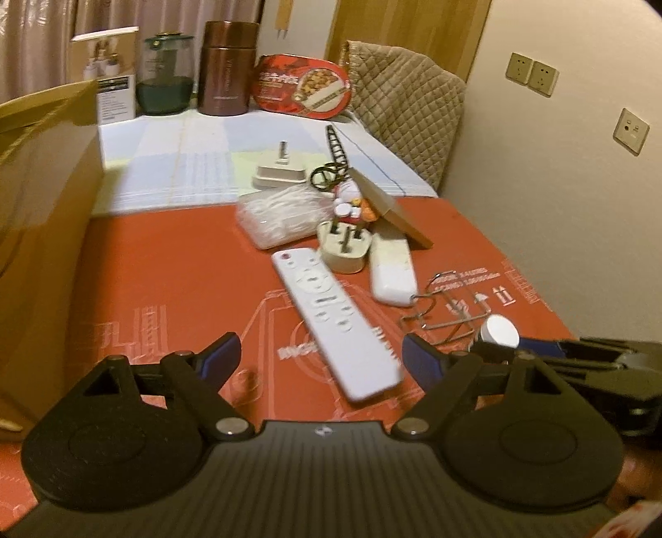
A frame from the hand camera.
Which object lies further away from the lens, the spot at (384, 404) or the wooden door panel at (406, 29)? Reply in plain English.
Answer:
Given the spot at (384, 404) and the wooden door panel at (406, 29), the farther one from the lens is the wooden door panel at (406, 29).
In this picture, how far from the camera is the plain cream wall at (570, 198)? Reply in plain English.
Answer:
In this image, the depth of the plain cream wall at (570, 198) is roughly 60.4 centimetres.
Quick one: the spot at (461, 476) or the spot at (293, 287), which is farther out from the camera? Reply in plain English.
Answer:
Between the spot at (461, 476) and the spot at (293, 287), the one that lies farther from the camera is the spot at (293, 287).
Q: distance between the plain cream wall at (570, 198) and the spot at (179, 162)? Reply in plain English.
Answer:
The real-world distance between the plain cream wall at (570, 198) and the spot at (179, 162) is approximately 87.7 centimetres.
